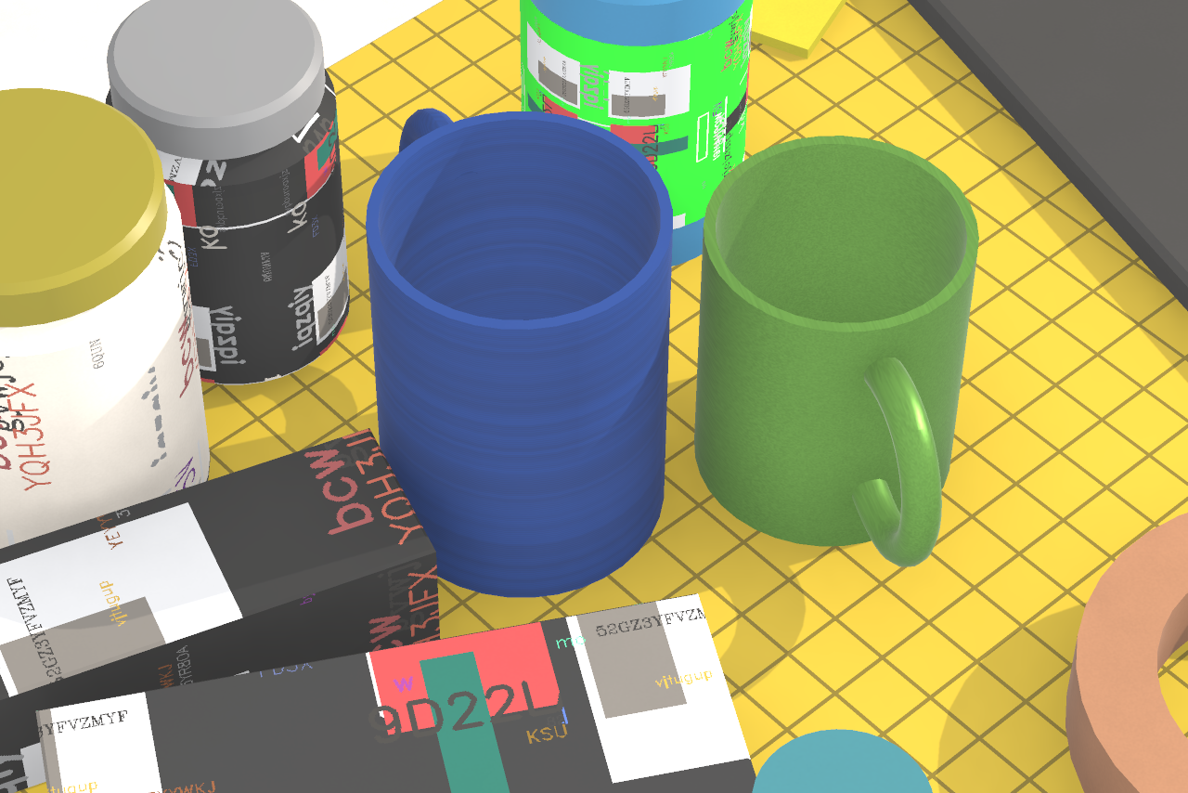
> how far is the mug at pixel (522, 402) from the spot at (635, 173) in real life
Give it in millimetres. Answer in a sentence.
The segment joining the spot at (635, 173) and the mug at pixel (522, 402) has a length of 67 millimetres.
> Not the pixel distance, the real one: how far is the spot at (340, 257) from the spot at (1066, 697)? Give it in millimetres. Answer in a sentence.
A string stretched from the spot at (340, 257) to the spot at (1066, 697) would measure 227 millimetres.
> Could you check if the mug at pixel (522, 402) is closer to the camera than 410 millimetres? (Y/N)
N
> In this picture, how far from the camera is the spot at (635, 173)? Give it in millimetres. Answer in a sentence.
The spot at (635, 173) appears at a camera distance of 840 millimetres.
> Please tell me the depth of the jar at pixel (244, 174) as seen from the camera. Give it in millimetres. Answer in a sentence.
From the lens, the jar at pixel (244, 174) is about 861 millimetres away.
